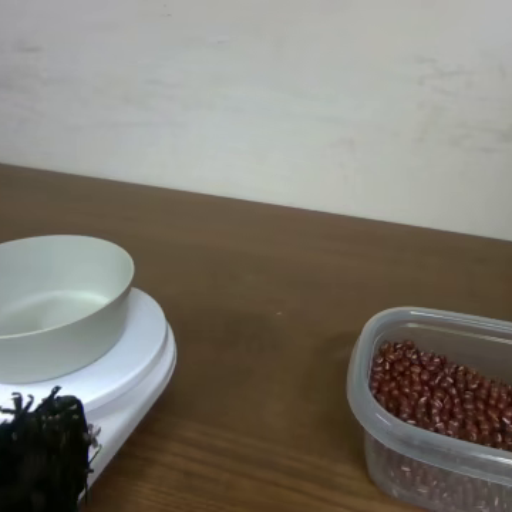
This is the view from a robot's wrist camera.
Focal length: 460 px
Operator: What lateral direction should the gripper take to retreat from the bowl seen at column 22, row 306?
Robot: Right
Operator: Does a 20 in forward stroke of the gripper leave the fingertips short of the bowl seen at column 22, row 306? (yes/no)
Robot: No
